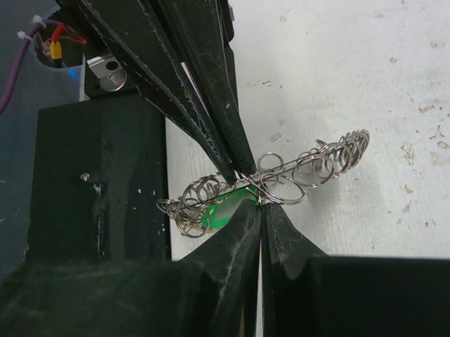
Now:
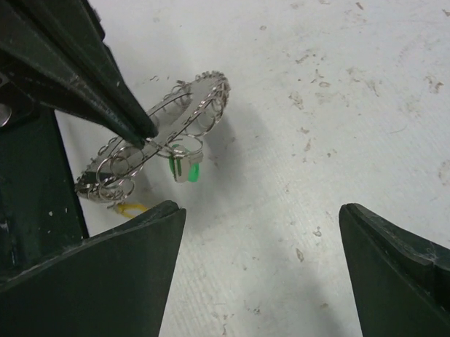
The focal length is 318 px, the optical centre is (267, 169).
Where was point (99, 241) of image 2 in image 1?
on the gripper
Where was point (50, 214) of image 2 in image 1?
[139, 191]
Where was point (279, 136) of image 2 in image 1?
[380, 187]
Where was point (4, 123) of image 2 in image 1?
[118, 88]
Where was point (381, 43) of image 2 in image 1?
out of view
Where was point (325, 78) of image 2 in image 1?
[446, 138]
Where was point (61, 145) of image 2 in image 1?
[163, 125]
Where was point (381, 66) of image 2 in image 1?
out of view
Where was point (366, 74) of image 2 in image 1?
out of view
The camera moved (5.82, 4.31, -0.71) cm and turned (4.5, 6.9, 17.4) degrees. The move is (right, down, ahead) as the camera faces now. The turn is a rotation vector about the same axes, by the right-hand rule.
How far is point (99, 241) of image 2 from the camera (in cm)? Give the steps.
Same point in image 1: it moves with the camera, so can't triangulate
Depth by eye: about 9.2 cm
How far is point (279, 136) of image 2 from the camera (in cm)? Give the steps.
Same point in image 1: (380, 187)
Lens distortion: small
Corrected for the turn = (380, 187) rotated by (-4.5, -6.9, -17.4) degrees = (343, 183)
Shift in x = 343 - 279 = 64 px
Pixels from centre = 343 - 267 = 76 px
Depth = (focal length * move right - pixels from centre * move ahead) / shift = (318 * 5.82 - 76 * (-0.71)) / 64 = (1850.76 - (-53.96)) / 64 = 1904.72 / 64 = 29.8 cm
